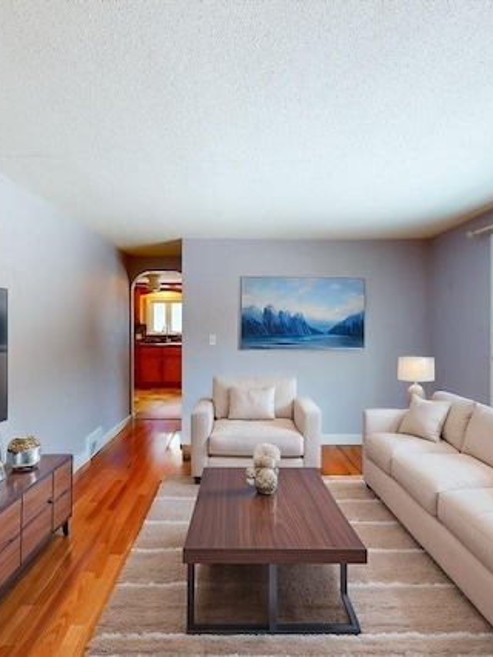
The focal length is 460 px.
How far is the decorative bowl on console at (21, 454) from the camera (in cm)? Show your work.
Opposite edges: (23, 436), (23, 472)
Actual span ≈ 20.8 cm
Span in pixels = 472 - 436 = 36 px
Depth = focal length · actual span / span in pixels = 460 · 20.8 / 36 = 265.8 cm
